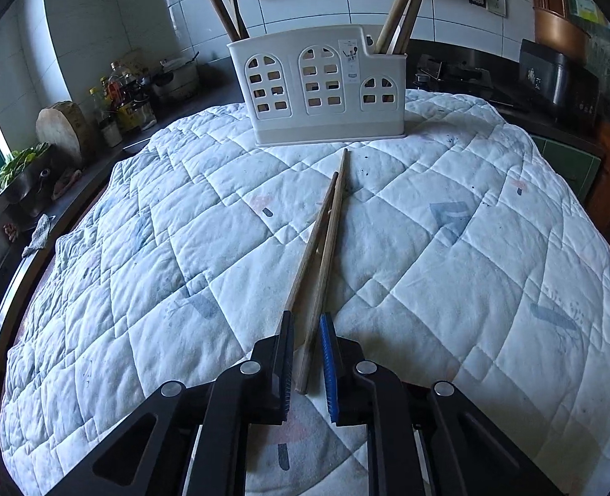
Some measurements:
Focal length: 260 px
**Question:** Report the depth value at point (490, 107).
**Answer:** Around 34.6cm

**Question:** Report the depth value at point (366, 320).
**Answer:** Around 13.9cm

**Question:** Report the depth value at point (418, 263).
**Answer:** Around 16.0cm

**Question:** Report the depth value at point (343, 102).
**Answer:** Around 25.1cm

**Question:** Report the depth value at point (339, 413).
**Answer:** Around 6.4cm

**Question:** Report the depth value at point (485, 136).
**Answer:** Around 26.7cm

